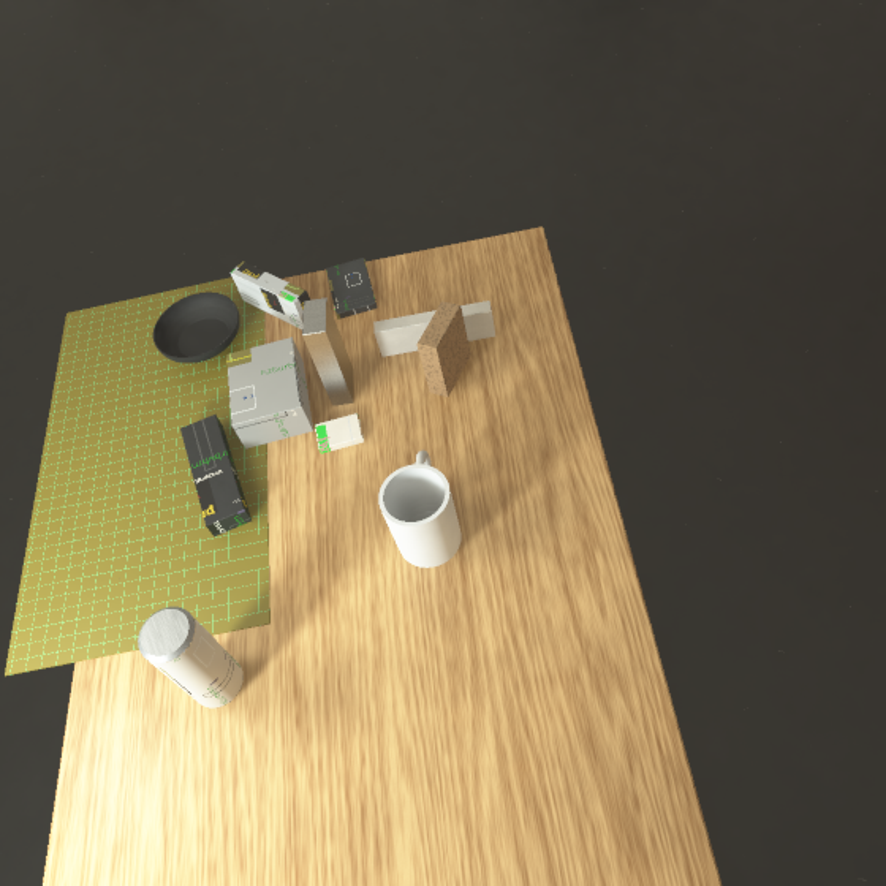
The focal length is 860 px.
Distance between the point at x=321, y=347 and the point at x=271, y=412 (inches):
4.0
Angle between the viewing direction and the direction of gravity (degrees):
36
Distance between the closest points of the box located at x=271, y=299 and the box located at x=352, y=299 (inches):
1.0
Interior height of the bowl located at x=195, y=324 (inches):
1.1
